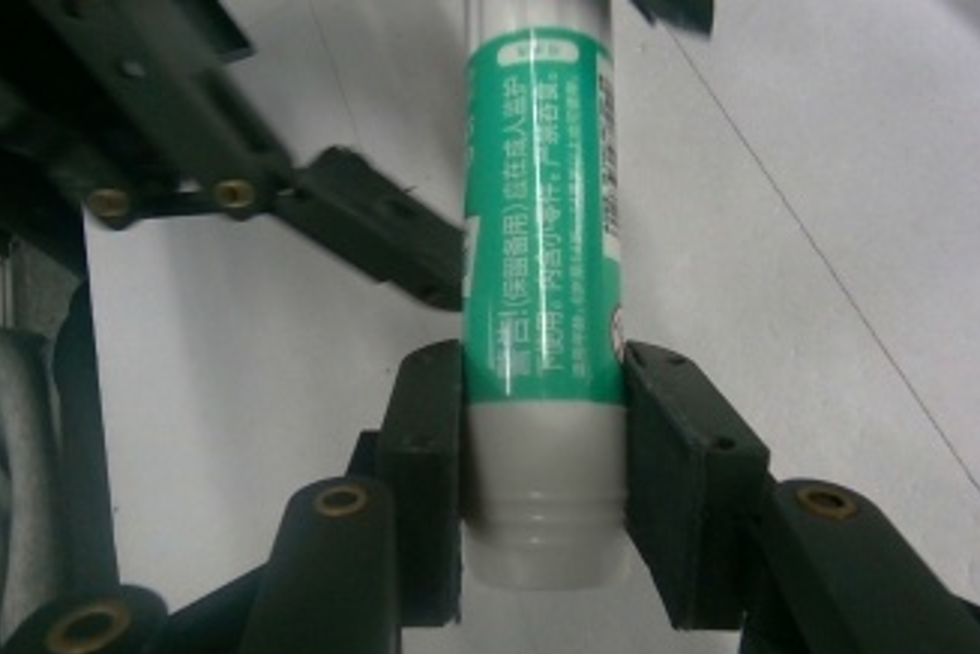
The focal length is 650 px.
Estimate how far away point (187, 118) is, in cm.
10.6
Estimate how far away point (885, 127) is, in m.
0.147
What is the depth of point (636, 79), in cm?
17.2
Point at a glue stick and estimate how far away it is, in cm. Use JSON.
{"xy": [543, 544], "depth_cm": 7.7}
